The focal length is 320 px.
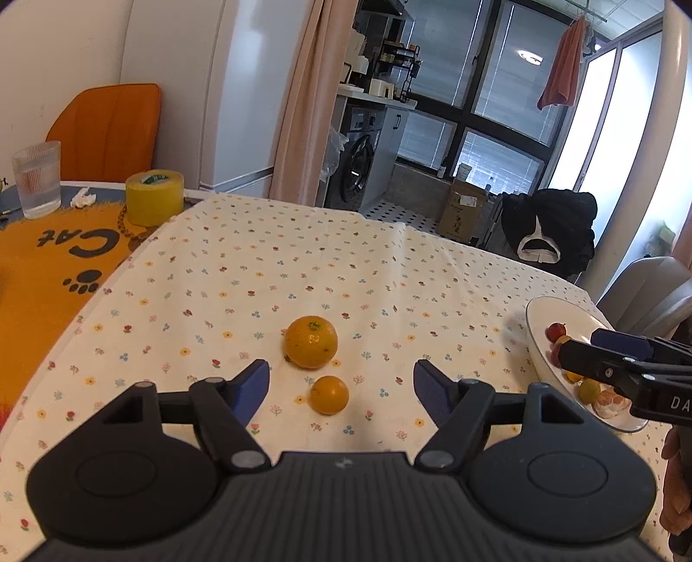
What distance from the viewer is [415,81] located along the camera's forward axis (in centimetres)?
233.3

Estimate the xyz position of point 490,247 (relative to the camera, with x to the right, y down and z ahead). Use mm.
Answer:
(615, -172, 1242)

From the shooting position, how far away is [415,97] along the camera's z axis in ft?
7.832

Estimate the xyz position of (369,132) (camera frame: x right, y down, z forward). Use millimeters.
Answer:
(154, -925, 1738)

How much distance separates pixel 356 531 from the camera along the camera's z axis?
0.041 meters

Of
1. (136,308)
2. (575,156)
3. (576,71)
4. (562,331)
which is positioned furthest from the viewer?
(575,156)

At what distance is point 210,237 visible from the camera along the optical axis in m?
0.341

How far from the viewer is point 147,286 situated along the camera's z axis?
0.815 feet

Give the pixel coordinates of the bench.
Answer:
(267,267)

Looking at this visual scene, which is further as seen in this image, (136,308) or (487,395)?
(136,308)

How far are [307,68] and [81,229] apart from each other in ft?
3.092

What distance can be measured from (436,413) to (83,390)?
218 mm

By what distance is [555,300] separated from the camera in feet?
1.133

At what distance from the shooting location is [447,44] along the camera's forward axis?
2067 mm

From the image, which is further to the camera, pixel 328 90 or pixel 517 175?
pixel 517 175

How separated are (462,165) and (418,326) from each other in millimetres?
2600

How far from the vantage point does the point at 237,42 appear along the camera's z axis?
24.43 inches

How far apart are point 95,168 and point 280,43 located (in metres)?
0.689
